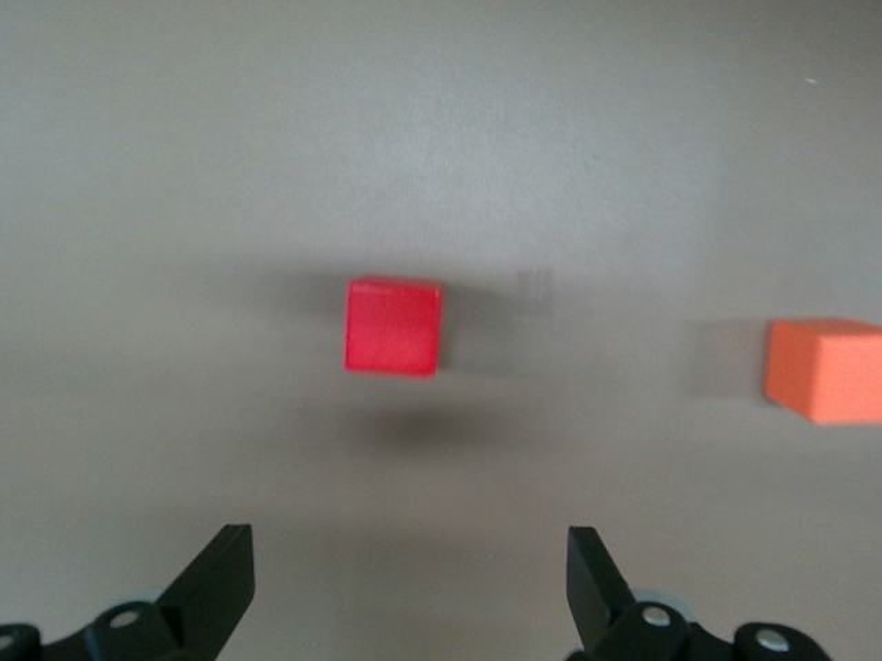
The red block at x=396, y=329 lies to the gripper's left.
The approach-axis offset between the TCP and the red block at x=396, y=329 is 5.2 in.
